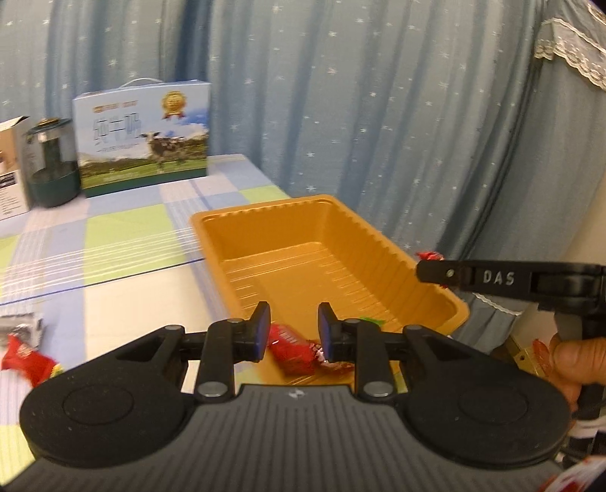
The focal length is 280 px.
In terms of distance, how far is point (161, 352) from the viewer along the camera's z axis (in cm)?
7.4

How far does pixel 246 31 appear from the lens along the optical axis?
1.896ft

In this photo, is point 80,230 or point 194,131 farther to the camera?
point 194,131

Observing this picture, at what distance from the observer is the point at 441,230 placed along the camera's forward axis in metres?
1.002

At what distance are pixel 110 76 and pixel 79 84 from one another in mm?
98

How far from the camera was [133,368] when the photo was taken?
62 mm

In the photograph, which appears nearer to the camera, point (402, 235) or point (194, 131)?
point (194, 131)

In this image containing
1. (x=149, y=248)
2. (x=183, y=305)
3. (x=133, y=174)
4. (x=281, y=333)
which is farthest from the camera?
(x=133, y=174)

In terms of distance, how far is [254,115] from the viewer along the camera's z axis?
0.722 m

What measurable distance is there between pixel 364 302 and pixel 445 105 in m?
0.834

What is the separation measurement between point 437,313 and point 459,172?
0.814 metres

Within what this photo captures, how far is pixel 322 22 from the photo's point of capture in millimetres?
594

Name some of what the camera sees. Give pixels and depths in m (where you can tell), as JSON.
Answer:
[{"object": "red wrapped candy", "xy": [293, 350], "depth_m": 0.211}, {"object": "silvery wrapper", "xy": [22, 327]}, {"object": "orange plastic tray", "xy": [341, 223], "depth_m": 0.396}, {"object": "dark green jar", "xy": [51, 162]}, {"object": "blue milk carton box", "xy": [144, 140], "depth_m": 0.462}]

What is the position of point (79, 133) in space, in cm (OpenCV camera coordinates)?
(-39.6, -19.6, 37.9)

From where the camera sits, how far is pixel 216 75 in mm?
601

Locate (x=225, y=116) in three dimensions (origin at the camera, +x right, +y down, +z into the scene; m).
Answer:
(-0.189, -0.334, 0.697)

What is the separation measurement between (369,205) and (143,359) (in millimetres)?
1062

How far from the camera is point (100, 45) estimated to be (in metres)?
0.500
